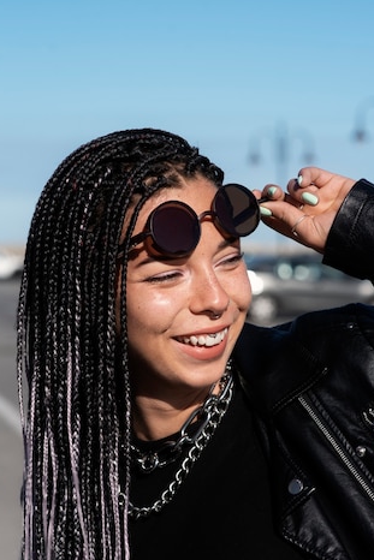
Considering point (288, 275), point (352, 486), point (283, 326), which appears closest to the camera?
point (352, 486)

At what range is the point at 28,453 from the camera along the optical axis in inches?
92.8

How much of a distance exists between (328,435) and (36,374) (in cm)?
56

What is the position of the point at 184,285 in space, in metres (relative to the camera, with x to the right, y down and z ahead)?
(0.00, 0.01, 2.24)

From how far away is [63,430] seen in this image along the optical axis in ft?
7.68

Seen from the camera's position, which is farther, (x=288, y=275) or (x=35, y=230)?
(x=288, y=275)

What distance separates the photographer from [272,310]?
26990mm

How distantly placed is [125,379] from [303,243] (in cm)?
49

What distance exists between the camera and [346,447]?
7.08ft

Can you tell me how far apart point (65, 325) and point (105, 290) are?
117 millimetres

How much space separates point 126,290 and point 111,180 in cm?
21

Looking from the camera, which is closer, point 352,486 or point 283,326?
point 352,486

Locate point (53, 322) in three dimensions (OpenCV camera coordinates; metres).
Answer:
(-0.24, 0.08, 2.37)

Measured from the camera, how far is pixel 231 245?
2310 mm

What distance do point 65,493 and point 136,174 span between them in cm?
58

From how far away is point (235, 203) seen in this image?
7.61 feet

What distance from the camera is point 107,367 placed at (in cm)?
232

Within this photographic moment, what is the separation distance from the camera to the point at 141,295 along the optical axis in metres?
2.26

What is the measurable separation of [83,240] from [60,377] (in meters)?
0.25

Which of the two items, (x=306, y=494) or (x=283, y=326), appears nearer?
(x=306, y=494)

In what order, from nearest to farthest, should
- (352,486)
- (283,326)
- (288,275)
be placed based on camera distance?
1. (352,486)
2. (283,326)
3. (288,275)

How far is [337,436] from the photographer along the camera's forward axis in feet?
7.15

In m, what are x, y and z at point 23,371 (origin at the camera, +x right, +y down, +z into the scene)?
(-0.31, 0.17, 2.47)
